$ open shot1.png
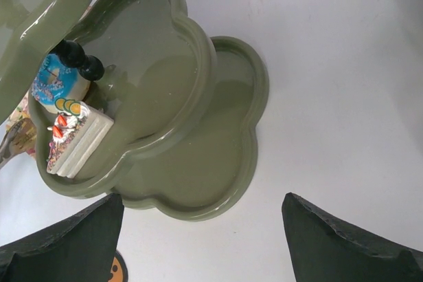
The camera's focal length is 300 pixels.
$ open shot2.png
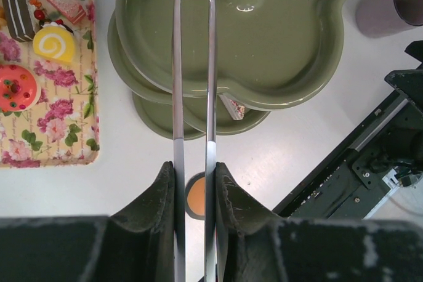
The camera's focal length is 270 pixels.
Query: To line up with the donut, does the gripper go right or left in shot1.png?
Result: Left
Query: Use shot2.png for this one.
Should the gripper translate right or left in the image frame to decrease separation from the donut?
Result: Left
